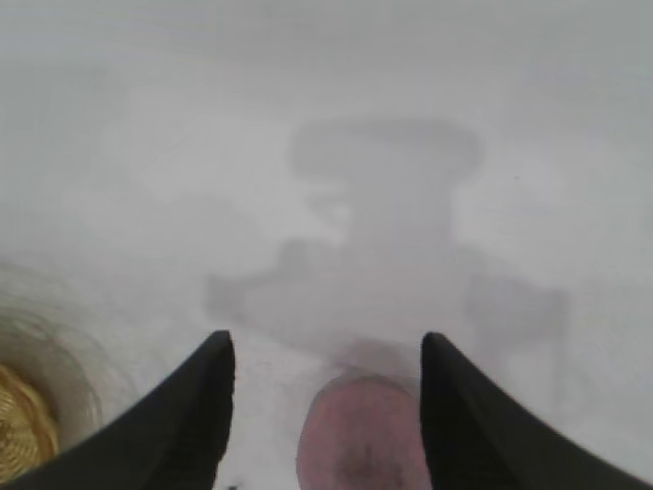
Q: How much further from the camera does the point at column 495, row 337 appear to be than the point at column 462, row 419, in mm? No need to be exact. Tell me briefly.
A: Just about 170mm.
